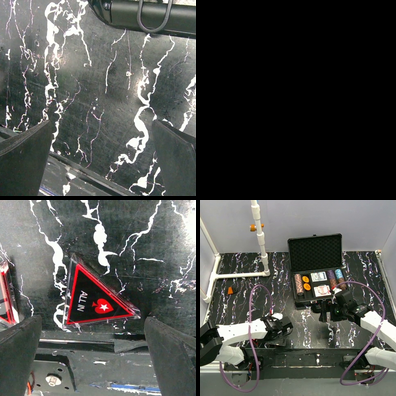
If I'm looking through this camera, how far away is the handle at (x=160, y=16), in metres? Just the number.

0.158

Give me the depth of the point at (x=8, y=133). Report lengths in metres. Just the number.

0.326

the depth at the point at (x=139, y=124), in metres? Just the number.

0.220

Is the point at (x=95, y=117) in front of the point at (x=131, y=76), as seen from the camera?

no

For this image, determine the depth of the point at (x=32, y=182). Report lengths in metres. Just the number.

0.106

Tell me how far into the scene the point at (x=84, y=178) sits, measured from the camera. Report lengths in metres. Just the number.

0.289

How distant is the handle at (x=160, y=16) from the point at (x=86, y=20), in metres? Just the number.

0.089

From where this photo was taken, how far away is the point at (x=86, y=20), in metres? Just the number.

0.209

